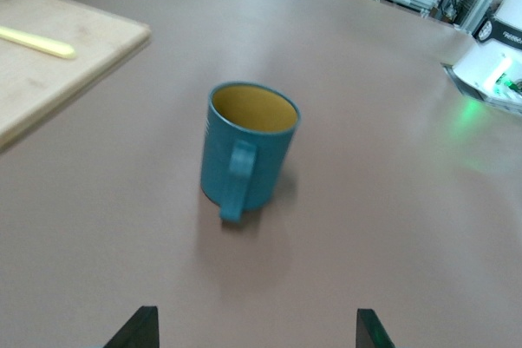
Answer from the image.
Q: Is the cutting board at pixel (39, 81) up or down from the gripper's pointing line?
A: Go up.
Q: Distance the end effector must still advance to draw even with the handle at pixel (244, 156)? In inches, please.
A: Roughly 3.9 in.
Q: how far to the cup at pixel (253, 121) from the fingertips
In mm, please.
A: 208 mm from the fingertips.
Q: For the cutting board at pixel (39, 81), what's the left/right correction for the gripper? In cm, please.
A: 25.0 cm to the left, approximately.
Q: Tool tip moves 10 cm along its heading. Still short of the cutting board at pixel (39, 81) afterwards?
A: yes
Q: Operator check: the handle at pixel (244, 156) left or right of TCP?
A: Confirmed: left.
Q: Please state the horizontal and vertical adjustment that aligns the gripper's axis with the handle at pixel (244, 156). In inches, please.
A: Shift 0.7 in to the left and 3.0 in up.
